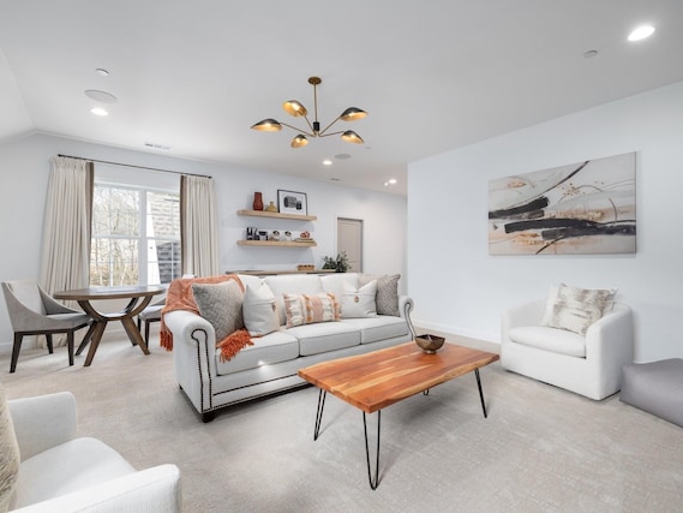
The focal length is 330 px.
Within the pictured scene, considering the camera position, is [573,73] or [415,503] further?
[573,73]

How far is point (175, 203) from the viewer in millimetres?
5216

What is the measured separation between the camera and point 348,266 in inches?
277

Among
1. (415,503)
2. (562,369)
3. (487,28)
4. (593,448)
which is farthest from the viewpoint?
(562,369)

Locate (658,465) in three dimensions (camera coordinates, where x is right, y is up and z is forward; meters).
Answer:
(1.69, -1.11, 1.75)

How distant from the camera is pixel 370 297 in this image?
11.7 feet

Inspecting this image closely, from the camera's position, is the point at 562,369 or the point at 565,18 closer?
the point at 565,18

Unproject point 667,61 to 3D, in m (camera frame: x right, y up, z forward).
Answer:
(2.60, 1.55, 2.61)

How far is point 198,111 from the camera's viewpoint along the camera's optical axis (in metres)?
3.53

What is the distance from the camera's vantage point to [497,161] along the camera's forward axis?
4.23m

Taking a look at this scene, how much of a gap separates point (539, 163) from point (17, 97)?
5.49 metres

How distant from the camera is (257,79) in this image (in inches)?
115

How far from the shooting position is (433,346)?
7.84ft

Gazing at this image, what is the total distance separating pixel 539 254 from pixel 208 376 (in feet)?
12.0

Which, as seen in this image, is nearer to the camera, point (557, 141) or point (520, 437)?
point (520, 437)

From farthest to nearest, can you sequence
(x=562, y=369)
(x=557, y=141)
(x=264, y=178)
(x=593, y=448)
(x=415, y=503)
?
(x=264, y=178), (x=557, y=141), (x=562, y=369), (x=593, y=448), (x=415, y=503)

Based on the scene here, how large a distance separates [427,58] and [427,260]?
307 cm

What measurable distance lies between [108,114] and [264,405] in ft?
11.5

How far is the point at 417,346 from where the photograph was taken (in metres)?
2.59

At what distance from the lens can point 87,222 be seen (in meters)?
4.39

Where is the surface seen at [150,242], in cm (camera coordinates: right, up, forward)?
(-289, 22, 504)

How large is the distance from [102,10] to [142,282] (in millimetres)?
3741

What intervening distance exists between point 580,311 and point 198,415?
325cm
